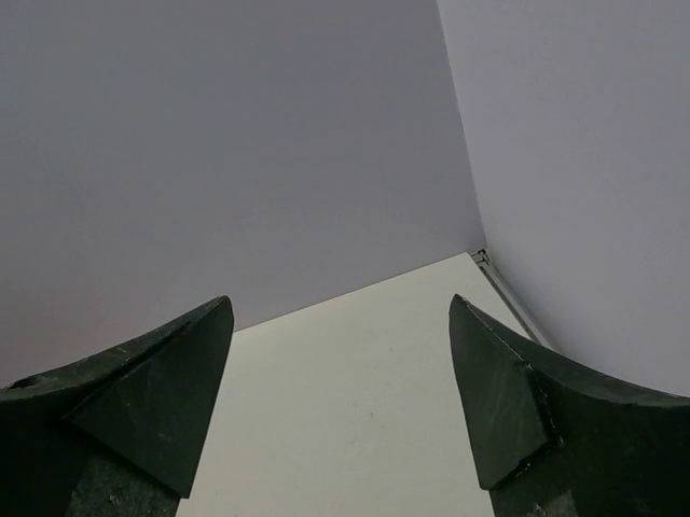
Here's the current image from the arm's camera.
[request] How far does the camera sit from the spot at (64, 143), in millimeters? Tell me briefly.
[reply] Close to 678 millimeters.
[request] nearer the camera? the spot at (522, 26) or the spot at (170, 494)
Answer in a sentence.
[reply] Pretty sure it's the spot at (170, 494).
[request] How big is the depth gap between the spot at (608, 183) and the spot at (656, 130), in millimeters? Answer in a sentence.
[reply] The gap is 80 millimeters.
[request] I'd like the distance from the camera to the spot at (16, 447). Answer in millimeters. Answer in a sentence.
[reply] It's about 57 millimeters away.
